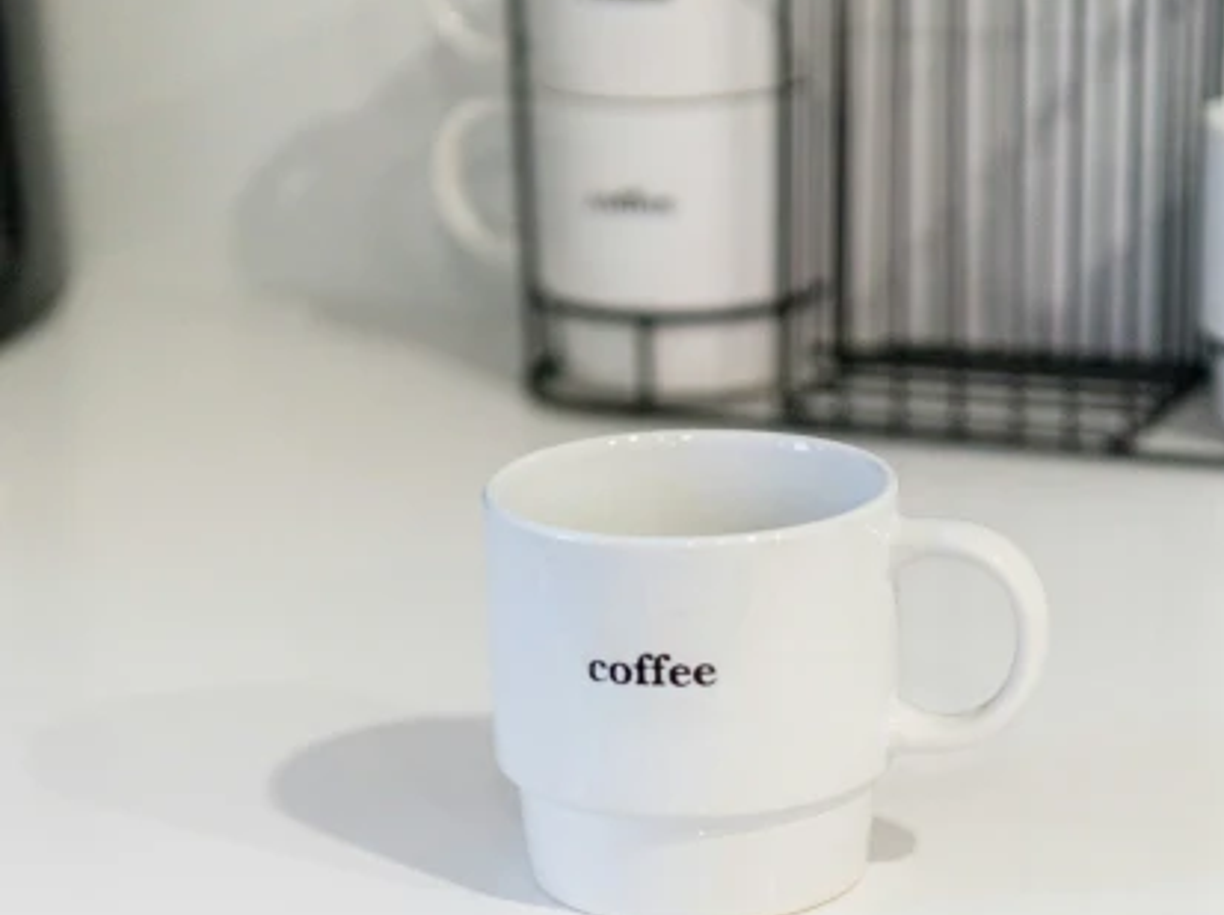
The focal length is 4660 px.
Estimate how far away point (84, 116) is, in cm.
160.1
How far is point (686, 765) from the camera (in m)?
0.971
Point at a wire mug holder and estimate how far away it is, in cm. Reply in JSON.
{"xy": [1032, 182], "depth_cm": 145.6}
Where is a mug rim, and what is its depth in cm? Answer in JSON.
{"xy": [689, 537], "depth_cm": 101.3}
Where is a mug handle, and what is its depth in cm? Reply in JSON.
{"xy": [1026, 632], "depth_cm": 101.7}
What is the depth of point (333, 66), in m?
1.557
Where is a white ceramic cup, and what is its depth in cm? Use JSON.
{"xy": [715, 664], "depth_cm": 96.6}
